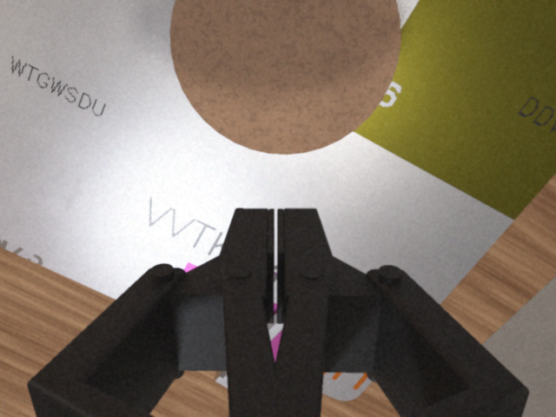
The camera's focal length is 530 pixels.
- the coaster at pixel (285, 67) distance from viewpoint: 218 mm
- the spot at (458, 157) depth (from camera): 236 mm
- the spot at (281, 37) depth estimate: 212 mm
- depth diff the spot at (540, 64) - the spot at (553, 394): -1105 mm
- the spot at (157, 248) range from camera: 265 mm
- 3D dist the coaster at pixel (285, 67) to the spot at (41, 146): 119 mm
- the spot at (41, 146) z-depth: 242 mm
